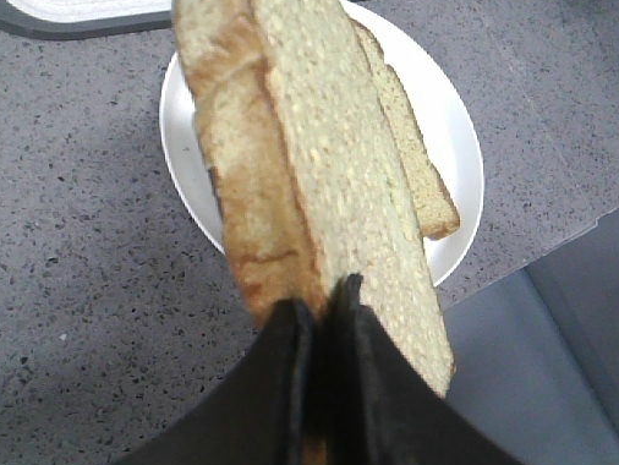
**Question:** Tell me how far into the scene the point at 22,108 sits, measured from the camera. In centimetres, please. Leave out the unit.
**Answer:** 27.8

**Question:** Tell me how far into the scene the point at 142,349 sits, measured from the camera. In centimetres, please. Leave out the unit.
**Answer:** 26.4

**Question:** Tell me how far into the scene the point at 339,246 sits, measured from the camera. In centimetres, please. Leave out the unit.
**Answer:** 13.2

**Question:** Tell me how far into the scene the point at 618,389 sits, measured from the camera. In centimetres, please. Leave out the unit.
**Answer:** 133.6

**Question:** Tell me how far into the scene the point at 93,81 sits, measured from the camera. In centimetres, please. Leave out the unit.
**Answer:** 29.6

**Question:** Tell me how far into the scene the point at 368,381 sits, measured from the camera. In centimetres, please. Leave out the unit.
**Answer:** 8.9

